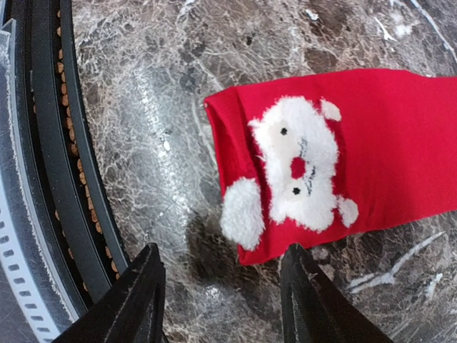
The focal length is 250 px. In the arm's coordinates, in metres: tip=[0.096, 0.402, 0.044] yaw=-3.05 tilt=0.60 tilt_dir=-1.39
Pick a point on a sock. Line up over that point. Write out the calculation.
Sock: at (332, 156)
Where the gripper would land: (229, 233)
Error right in the image ≈ 0.045 m
Error up in the image ≈ 0.036 m
Image right, in the arm's axes = (cos(yaw), sin(yaw)) = (cos(-3.05), sin(-3.05)) = (-0.996, -0.091)
Image up, in the arm's axes = (-sin(yaw), cos(yaw)) = (0.091, -0.996)
Move = error right × image right + error up × image up = 0.045 × (-0.996, -0.091) + 0.036 × (0.091, -0.996) = (-0.042, -0.040) m
Goal = tip + move = (0.096, 0.402) + (-0.042, -0.040) = (0.054, 0.362) m
Length of the move = √((-0.042)² + (-0.040)²) = 0.058 m
Lined up to begin with (within 0.02 m)? 0.058 ≥ 0.02, so no
